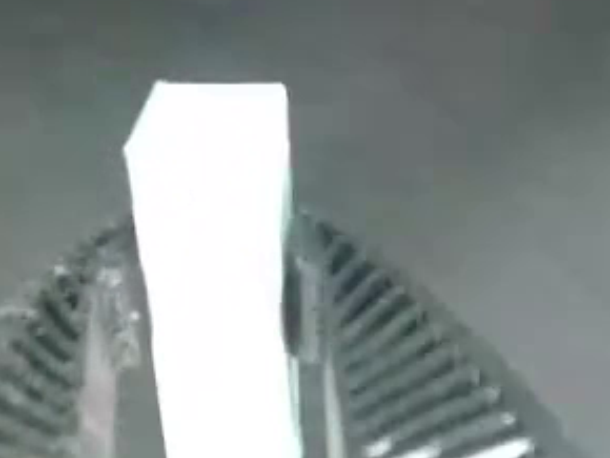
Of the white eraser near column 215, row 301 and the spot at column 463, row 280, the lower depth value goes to the white eraser near column 215, row 301.
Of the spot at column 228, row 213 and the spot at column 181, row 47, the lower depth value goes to the spot at column 228, row 213.
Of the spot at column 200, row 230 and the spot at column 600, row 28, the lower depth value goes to the spot at column 200, row 230.
